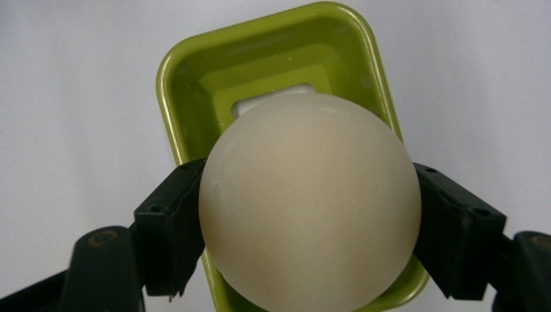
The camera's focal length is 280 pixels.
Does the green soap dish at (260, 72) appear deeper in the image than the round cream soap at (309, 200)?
yes
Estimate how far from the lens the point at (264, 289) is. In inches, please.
I'd estimate 3.0 inches.
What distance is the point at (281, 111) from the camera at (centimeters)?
Approximately 7.5 centimeters.
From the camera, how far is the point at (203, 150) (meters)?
0.128 meters from the camera.
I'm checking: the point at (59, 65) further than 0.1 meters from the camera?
yes
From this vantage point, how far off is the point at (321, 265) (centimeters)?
I'd estimate 7.3 centimeters.
